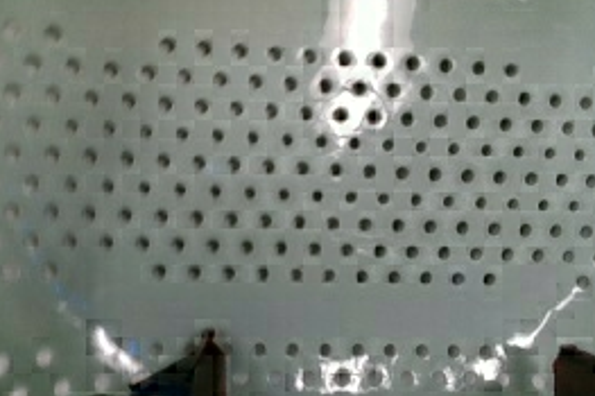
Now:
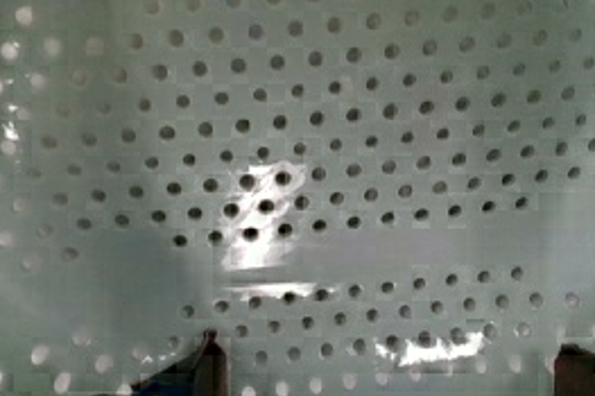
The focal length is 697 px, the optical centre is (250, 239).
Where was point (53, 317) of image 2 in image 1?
out of view
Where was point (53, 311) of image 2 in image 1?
out of view
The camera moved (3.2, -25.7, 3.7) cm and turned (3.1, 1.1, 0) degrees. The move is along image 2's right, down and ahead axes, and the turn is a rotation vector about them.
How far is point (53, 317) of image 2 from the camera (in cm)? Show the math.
In image 1: out of view, so can't triangulate
Depth ≈ 18.7 cm
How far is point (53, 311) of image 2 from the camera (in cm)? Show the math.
In image 1: out of view, so can't triangulate
Depth ≈ 18.7 cm
